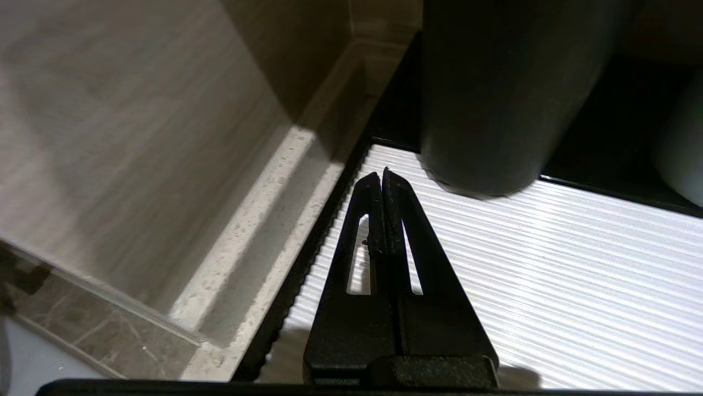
### Is the camera closer to the point at (306, 269) than to the point at (556, 302)?
no

### How far does the point at (26, 128) lie from the point of view of this shot?
Its depth is about 103 millimeters.

### Tell me how far it is between the point at (306, 269) and the point at (211, 62).
The distance is about 103 millimeters.

### Work out how far the black tumbler at (494, 93) is from the camera's viewpoint.
Close to 125 millimeters.

### Estimate the distance that separates the point at (556, 302) and the black tumbler at (494, 93).
Around 82 millimeters, point to point.

### How far does the camera sit from the point at (211, 62)?
Around 163 millimeters.

### What's the z-distance of the point at (520, 186) from the camera?
164 millimeters, roughly.

